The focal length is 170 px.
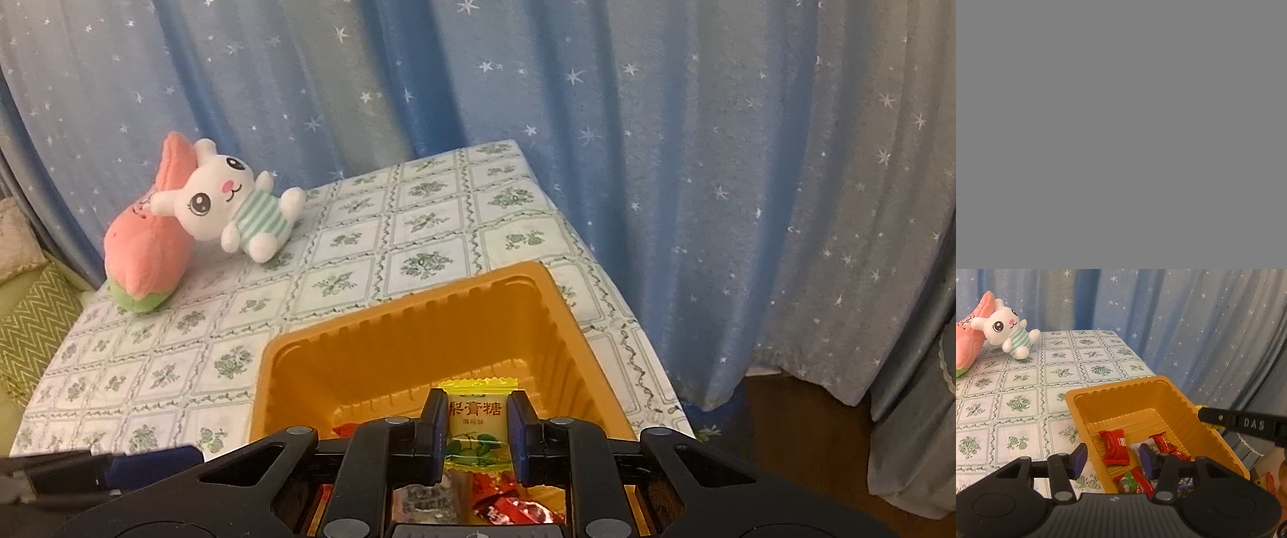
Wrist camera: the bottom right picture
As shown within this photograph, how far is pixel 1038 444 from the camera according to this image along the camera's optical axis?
0.805ft

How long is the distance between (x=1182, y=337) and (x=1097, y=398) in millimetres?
611

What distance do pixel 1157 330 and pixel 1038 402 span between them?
612mm

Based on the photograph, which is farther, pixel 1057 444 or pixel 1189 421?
pixel 1189 421

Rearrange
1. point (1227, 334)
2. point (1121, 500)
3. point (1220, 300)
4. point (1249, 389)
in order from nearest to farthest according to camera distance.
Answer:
point (1121, 500) → point (1220, 300) → point (1227, 334) → point (1249, 389)

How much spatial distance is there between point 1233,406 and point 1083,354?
3.493ft

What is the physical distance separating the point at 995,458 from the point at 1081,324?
0.60 meters

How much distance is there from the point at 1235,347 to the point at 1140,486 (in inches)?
39.01

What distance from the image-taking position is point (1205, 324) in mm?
636

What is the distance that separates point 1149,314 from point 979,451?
75.5cm

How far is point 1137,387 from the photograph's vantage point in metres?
0.32

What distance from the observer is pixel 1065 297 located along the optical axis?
0.48 metres

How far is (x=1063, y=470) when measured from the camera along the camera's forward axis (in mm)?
78

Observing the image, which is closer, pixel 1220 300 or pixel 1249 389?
pixel 1220 300

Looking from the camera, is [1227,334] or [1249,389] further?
[1249,389]

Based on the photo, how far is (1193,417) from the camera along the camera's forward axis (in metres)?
0.29

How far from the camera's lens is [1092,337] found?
1.834ft

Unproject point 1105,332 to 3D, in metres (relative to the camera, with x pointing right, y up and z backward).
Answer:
(-0.058, 0.268, -0.612)

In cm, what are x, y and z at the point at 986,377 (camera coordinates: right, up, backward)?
(-32.6, 6.6, -32.0)

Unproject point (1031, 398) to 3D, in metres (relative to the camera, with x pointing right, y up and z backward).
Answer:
(-0.176, 0.009, -0.306)

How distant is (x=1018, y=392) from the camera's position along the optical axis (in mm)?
308

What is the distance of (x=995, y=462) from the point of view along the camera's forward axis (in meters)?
0.20

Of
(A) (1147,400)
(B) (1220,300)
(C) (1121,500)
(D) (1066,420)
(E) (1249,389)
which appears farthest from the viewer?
(E) (1249,389)
